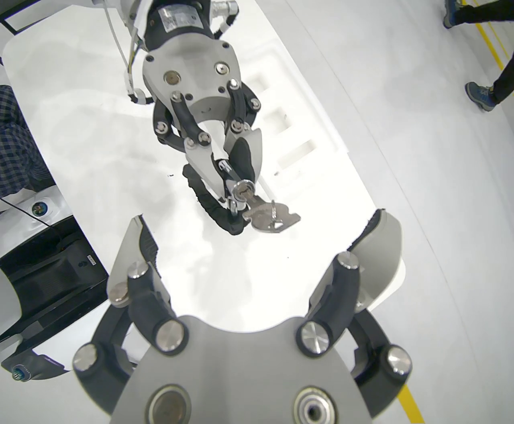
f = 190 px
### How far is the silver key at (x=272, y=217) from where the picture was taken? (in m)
It's 0.115 m away.

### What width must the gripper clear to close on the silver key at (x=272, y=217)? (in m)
It's about 0.019 m across.

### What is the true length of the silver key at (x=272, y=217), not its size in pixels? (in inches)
Estimated 1.2 in.

